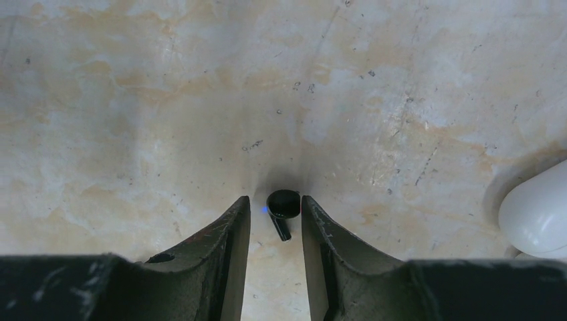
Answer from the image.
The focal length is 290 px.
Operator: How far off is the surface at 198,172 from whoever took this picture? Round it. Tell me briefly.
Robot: About 16 cm from the camera.
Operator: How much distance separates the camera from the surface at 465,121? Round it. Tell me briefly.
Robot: Around 14 cm.
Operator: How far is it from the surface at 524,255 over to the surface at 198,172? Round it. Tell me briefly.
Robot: Roughly 18 cm.
